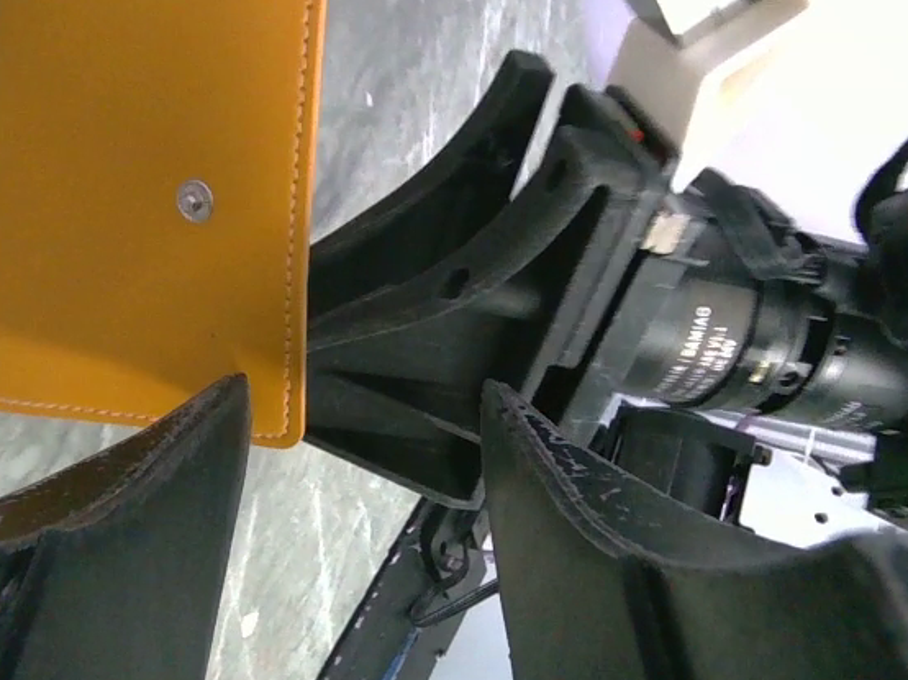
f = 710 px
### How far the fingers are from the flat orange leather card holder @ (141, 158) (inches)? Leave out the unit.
2.8

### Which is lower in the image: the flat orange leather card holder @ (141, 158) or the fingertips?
the fingertips

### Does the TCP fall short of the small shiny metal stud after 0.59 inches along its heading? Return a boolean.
true

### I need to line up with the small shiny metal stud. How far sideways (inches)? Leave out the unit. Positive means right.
-1.5

